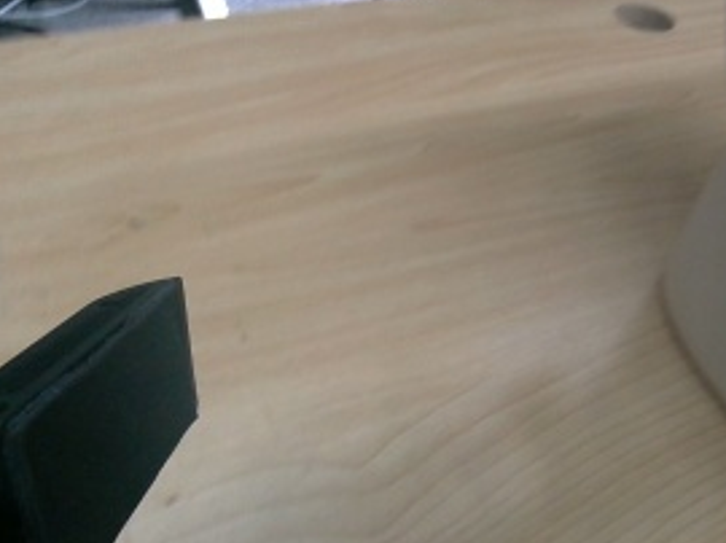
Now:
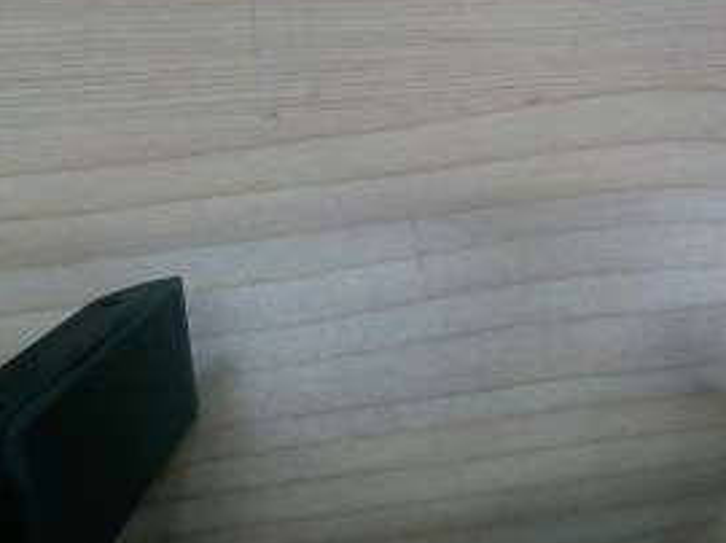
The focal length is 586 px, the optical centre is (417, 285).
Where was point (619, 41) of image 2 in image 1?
[238, 432]
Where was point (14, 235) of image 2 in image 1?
out of view
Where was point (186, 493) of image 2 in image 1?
out of view
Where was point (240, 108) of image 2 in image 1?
out of view
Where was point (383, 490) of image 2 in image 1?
out of view
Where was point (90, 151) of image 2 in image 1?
out of view
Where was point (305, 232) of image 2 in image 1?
out of view
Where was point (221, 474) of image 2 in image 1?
out of view
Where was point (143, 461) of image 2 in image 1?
on the gripper
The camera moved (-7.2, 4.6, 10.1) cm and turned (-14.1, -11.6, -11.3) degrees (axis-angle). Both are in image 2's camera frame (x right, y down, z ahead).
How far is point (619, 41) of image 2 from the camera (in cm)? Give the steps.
Same point in image 1: (238, 432)
Lens distortion: small
With the camera's turn undone = (238, 432) rotated by (14.1, 11.6, 11.3) degrees = (355, 258)
Disparity in x = 355 - 619 = -264 px
Pixels from centre = 355 - 417 = -62 px
Depth = (focal length * move right - pixels from centre * move ahead) / disparity = (586 * (-7.2) - (-62) * 10.1) / (-264) = (-4219.2 - (-626.2)) / (-264) = -3593 / (-264) = 13.6 cm
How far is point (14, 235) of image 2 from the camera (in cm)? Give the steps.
Same point in image 1: out of view, so can't triangulate
Depth: about 11.3 cm
